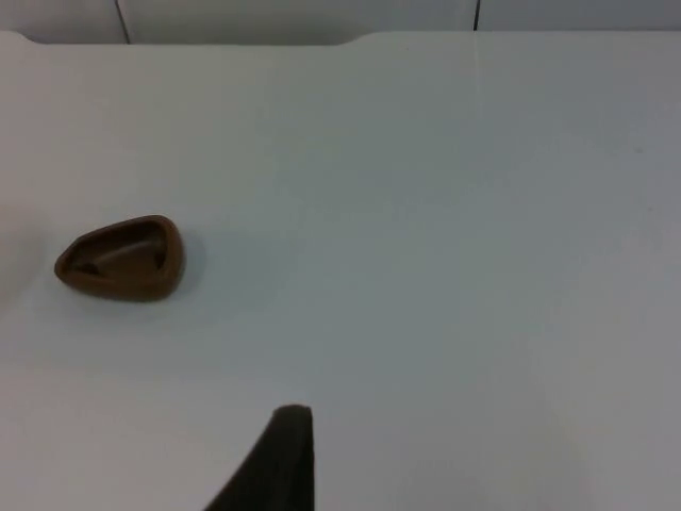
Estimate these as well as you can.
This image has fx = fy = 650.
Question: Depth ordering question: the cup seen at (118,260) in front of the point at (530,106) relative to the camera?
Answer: Yes.

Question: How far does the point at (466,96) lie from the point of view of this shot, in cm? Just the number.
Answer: 64.1

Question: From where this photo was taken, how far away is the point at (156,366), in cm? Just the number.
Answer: 45.3

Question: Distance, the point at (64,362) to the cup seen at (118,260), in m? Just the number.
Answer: 0.091

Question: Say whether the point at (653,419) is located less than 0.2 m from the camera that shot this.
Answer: No.

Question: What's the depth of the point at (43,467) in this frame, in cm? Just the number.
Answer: 40.8

